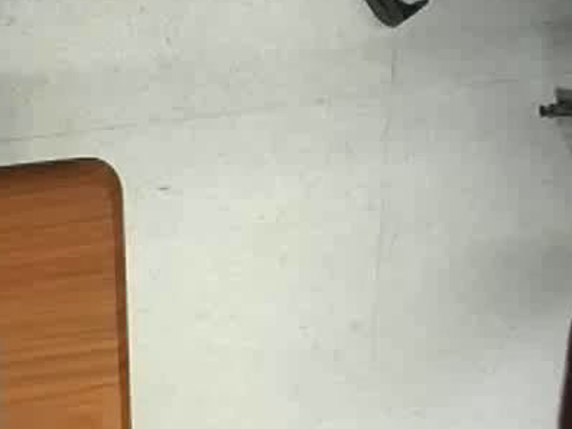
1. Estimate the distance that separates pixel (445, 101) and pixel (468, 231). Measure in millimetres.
191 millimetres
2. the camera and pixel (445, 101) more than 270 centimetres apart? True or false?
false
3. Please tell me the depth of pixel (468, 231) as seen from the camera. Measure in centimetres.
147.0 centimetres
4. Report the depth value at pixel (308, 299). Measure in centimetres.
144.0 centimetres
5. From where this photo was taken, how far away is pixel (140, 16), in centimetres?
122.1 centimetres
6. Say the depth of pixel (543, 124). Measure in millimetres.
1437 millimetres
